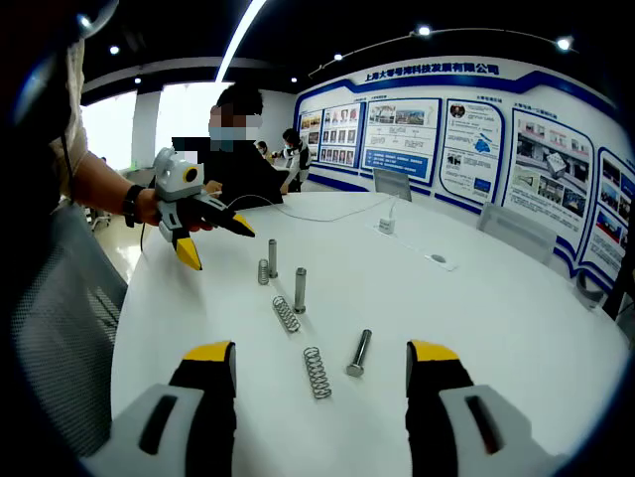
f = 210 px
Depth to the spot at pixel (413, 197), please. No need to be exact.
227 cm
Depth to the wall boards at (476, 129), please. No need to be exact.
138 cm
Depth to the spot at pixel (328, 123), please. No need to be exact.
332 cm
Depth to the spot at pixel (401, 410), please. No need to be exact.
13 cm
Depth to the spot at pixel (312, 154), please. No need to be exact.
396 cm
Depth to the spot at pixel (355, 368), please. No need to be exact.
17 cm
